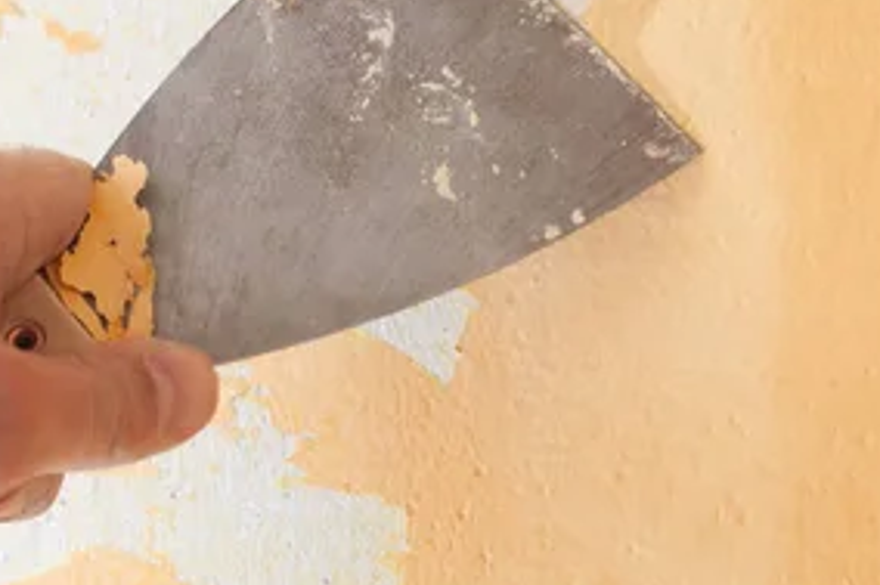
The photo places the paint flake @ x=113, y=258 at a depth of 41 cm.
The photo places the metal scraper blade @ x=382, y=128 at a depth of 40 cm.
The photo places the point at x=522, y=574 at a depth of 43 cm.
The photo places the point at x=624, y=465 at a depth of 42 cm.
